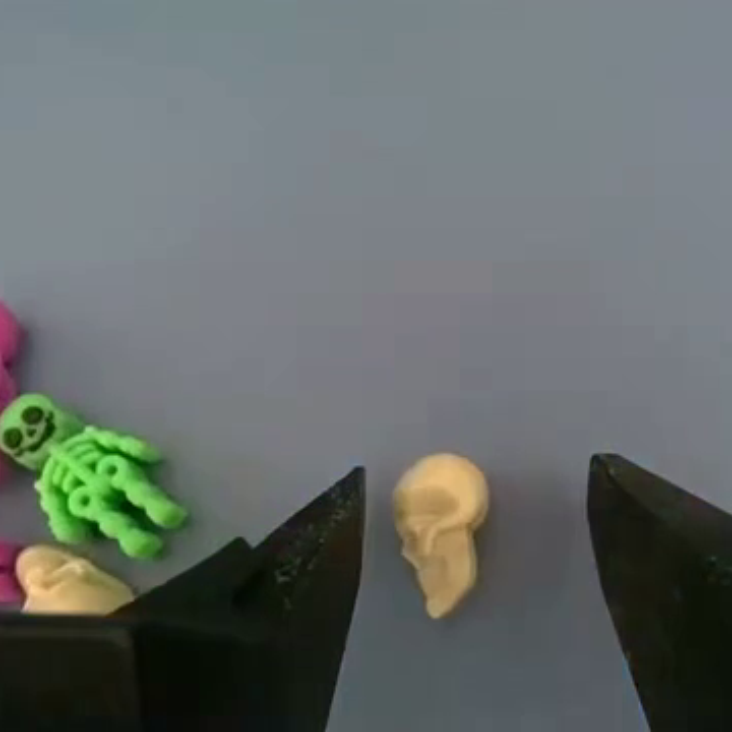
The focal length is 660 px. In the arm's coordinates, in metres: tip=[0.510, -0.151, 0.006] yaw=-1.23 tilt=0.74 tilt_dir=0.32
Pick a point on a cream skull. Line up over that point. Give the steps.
Cream skull: at (440, 521)
Going straight down, the gripper lands at: (461, 487)
Gap right in the image ≈ -0.004 m
Gap up in the image ≈ -0.006 m
Image right, in the arm's axes = (cos(yaw), sin(yaw)) = (cos(-1.23), sin(-1.23)) = (0.334, -0.942)
Image up, in the arm's axes = (-sin(yaw), cos(yaw)) = (0.942, 0.334)
Move = gap right × image right + gap up × image up = -0.004 × (0.334, -0.942) + (-0.006) × (0.942, 0.334) = (-0.007, 0.002) m
Target = tip + move = (0.510, -0.151) + (-0.007, 0.002) = (0.503, -0.149) m
Distance to move = √((-0.007)² + 0.002²) = 0.007 m
Lined up before the move (within 0.02 m)? 0.007 < 0.02, so yes
